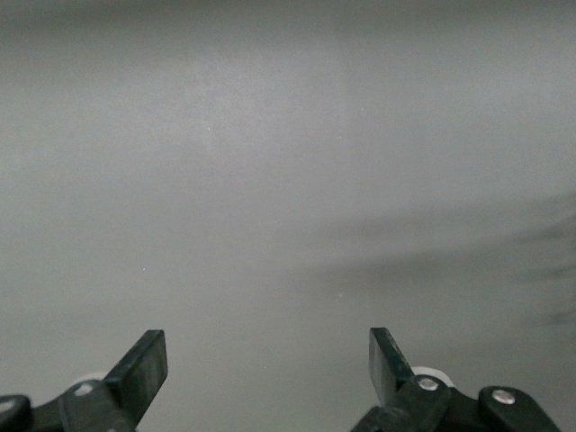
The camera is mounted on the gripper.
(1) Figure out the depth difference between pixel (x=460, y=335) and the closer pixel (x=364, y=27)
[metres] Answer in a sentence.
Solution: The depth gap between pixel (x=364, y=27) and the farther pixel (x=460, y=335) is 0.082 m.
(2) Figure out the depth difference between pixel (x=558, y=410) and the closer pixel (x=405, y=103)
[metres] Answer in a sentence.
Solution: The depth gap between pixel (x=405, y=103) and the farther pixel (x=558, y=410) is 0.083 m.
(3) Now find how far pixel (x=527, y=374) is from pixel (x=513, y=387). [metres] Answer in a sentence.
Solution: The distance separating pixel (x=513, y=387) and pixel (x=527, y=374) is roughly 0.032 m.
